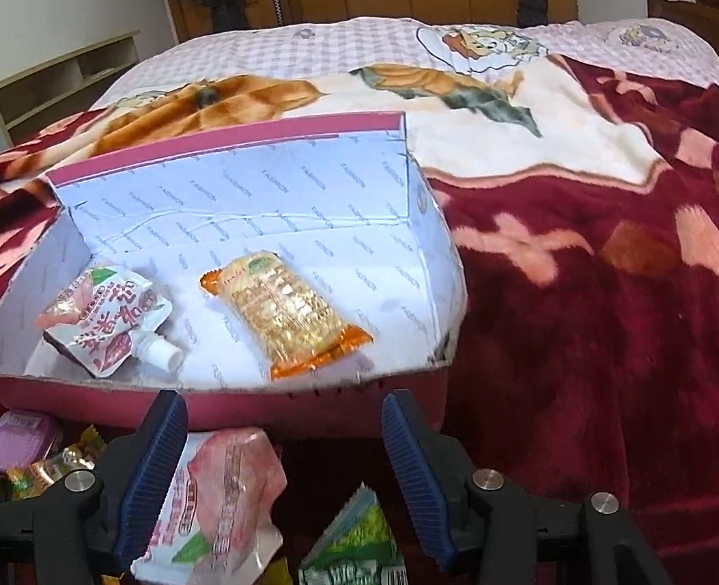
**Depth check: is the pink tin at x=20, y=439 in front of the dark red flowered blanket at x=628, y=309 from the camera's point of view? (yes/no)**
Yes.

**If you measured from the camera, would the surface at x=411, y=490 or the orange biscuit pack at x=287, y=313 be closer? Tell me briefly.**
Looks like the surface at x=411, y=490.

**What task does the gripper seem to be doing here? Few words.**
Sorting packaged snacks with a box

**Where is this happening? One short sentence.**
It's in a bedroom, on a bed with a patterned blanket.

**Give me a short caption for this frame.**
Gripper facing an open box and snacks

**Tell me the distance between the camera and the pink cardboard box at x=218, y=412. Give it in inches. Roughly is fine. Tell me briefly.**
Roughly 6 inches from the viewpoint.

